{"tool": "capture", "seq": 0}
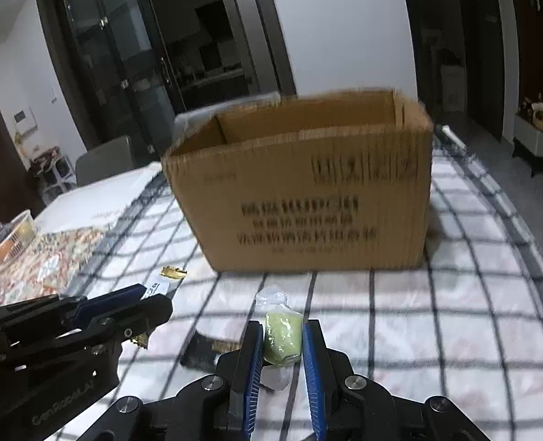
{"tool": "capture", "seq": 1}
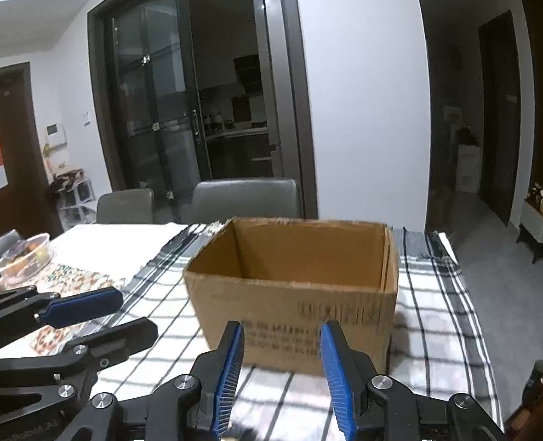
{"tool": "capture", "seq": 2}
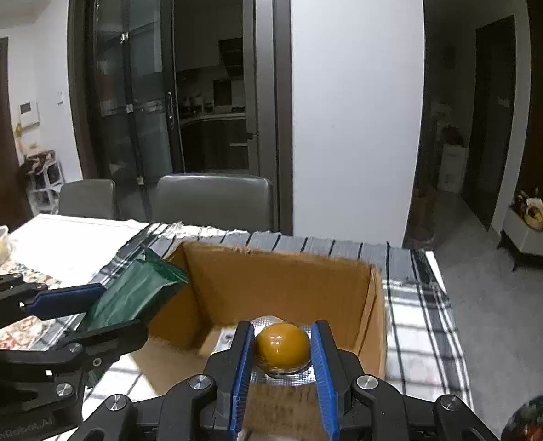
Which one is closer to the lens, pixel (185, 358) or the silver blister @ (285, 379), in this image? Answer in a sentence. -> In the depth comparison of pixel (185, 358) and the silver blister @ (285, 379), the closer one is the silver blister @ (285, 379).
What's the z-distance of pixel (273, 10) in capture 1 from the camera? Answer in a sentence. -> From the look of it, pixel (273, 10) in capture 1 is 129.0 centimetres from the camera.
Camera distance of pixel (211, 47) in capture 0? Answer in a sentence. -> Pixel (211, 47) in capture 0 appears at a camera distance of 324.3 centimetres.
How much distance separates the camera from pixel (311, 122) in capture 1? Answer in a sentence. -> Pixel (311, 122) in capture 1 lies at roughly 134.0 centimetres from the camera.
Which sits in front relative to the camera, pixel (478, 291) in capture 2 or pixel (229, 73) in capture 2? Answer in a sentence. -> Of pixel (478, 291) in capture 2 and pixel (229, 73) in capture 2, the lower depth value goes to pixel (478, 291) in capture 2.
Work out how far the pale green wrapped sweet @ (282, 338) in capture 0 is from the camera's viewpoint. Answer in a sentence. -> The distance from the camera to the pale green wrapped sweet @ (282, 338) in capture 0 is 11.6 centimetres.
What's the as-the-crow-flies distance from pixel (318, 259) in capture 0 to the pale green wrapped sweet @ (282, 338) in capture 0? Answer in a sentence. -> The distance separating pixel (318, 259) in capture 0 and the pale green wrapped sweet @ (282, 338) in capture 0 is roughly 16.4 centimetres.
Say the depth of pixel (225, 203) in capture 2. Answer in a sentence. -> The camera is separated from pixel (225, 203) in capture 2 by 72.2 centimetres.
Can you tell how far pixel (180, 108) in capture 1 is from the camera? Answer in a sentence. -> Pixel (180, 108) in capture 1 appears at a camera distance of 165.2 centimetres.
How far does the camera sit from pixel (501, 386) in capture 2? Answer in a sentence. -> The distance from the camera to pixel (501, 386) in capture 2 comes out to 81.2 centimetres.
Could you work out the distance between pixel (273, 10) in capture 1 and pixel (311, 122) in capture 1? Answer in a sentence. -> Going straight from pixel (273, 10) in capture 1 to pixel (311, 122) in capture 1 covers 74.1 centimetres.
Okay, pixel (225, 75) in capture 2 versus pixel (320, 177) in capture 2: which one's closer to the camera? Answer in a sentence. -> In the depth comparison of pixel (225, 75) in capture 2 and pixel (320, 177) in capture 2, the closer one is pixel (320, 177) in capture 2.
